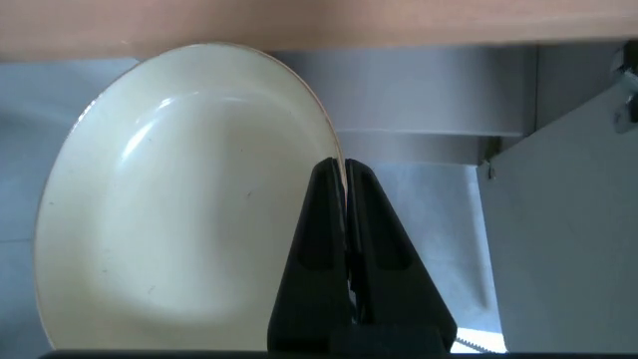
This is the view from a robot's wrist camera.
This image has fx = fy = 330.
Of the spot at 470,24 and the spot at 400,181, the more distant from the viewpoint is the spot at 400,181.
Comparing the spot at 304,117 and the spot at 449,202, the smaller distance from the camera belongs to the spot at 304,117.
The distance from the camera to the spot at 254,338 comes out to 0.14 m.
